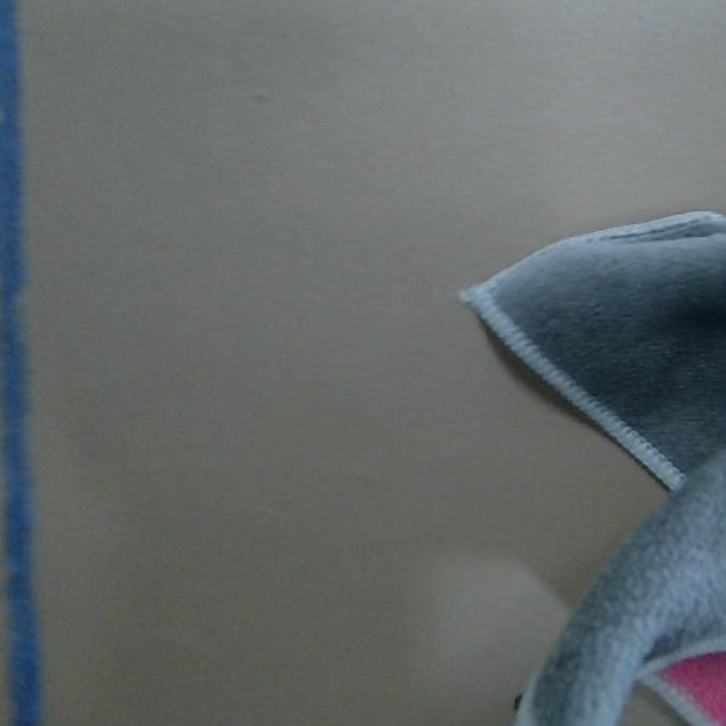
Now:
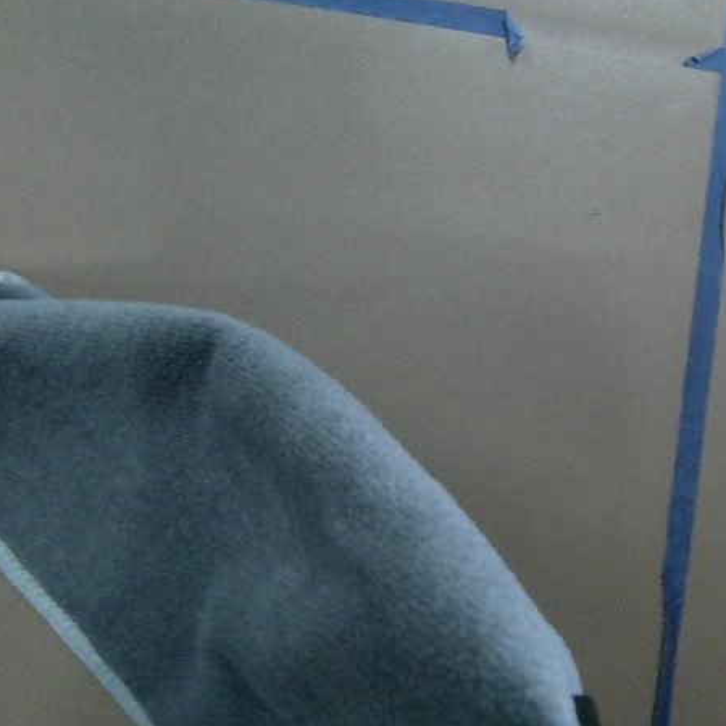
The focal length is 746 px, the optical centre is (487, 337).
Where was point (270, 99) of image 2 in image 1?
[711, 80]
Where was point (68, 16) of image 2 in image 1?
[491, 30]
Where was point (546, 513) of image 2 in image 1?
out of view
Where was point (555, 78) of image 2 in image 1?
out of view
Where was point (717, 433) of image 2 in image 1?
out of view
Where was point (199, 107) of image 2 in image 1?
[641, 102]
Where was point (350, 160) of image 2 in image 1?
out of view
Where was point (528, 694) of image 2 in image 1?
out of view
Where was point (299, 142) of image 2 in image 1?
out of view
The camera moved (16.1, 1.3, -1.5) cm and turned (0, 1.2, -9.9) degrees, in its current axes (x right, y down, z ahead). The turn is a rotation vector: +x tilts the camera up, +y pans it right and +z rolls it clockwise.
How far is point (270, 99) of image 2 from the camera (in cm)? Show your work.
Same point in image 1: (711, 80)
Lens distortion: small
Corrected for the turn = (711, 80) rotated by (0, -1.2, 9.9) degrees = (735, 122)
Parallax in x = 735 - 270 = 465 px
Pixels from centre = 735 - 487 = 248 px
Depth = (focal length × move right - pixels from centre × move ahead) / parallax = (746 × 16.1 - 248 × (-1.5)) / 465 = (12010.6 - (-372)) / 465 = 12382.6 / 465 = 26.6 cm
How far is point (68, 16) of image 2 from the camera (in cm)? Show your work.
Same point in image 1: (491, 30)
Lens distortion: small
Corrected for the turn = (491, 30) rotated by (0, -1.2, 9.9) degrees = (528, 34)
Parallax in x = 528 - 68 = 460 px
Pixels from centre = 528 - 487 = 41 px
Depth = (focal length × move right - pixels from centre × move ahead) / parallax = (746 × 16.1 - 41 × (-1.5)) / 460 = (12010.6 - (-61.5)) / 460 = 12072.1 / 460 = 26.2 cm
